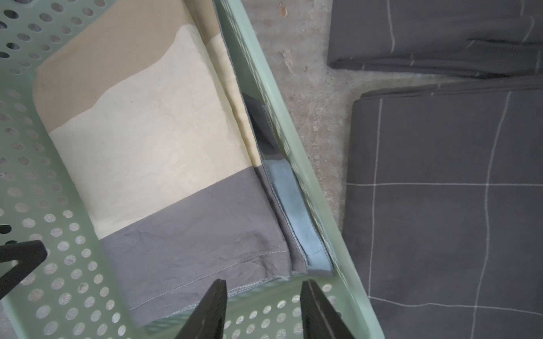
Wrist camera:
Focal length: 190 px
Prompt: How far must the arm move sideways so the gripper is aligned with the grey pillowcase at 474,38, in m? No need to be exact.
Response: Something like 0.16 meters right.

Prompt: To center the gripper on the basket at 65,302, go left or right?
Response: It's left for the basket at 65,302.

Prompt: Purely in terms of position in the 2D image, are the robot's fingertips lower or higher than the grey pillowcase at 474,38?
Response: In the 2D image, the robot's fingertips appear lower than the grey pillowcase at 474,38.

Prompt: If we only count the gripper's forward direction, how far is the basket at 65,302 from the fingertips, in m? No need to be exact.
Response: About 0.04 meters.

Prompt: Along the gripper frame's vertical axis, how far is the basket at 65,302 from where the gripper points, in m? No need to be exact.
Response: You'd move 0.09 meters down.

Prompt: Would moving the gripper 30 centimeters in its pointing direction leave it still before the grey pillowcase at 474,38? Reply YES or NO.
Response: NO.

